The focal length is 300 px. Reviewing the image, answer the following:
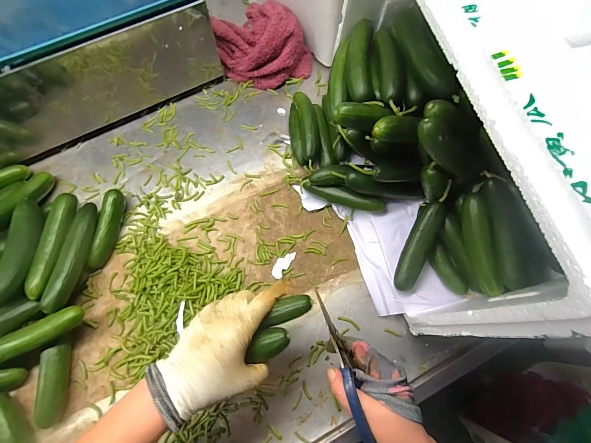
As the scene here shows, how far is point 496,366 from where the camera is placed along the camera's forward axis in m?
1.168

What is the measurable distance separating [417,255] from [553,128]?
234 mm

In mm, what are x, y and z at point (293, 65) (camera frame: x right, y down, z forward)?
(-4, -293, 563)

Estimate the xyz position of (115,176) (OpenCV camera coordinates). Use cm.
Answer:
(-29.8, -7.5, 50.0)

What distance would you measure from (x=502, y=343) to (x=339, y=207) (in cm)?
28.6

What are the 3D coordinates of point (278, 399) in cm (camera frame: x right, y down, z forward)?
(-2.3, 23.7, 40.0)

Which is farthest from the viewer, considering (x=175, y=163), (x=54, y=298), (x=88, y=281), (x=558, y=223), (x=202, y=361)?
(x=175, y=163)

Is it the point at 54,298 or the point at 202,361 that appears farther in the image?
the point at 54,298

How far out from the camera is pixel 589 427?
88.9 centimetres

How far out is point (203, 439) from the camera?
14.95 inches

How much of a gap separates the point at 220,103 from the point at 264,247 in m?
0.288

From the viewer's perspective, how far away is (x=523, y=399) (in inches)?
41.18

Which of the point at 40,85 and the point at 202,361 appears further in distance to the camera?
the point at 40,85

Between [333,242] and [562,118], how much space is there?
317 mm

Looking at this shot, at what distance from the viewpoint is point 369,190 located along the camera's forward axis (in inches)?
16.84

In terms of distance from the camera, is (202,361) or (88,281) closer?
(202,361)

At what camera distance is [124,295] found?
0.437 meters

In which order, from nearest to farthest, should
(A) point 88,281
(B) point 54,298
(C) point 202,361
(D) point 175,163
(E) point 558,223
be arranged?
(E) point 558,223
(C) point 202,361
(B) point 54,298
(A) point 88,281
(D) point 175,163

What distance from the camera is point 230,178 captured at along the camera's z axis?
50.6 cm

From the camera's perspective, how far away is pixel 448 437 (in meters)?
1.161

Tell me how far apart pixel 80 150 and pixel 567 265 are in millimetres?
641

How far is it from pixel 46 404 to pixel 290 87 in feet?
1.971

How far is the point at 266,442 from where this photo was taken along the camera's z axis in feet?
1.258
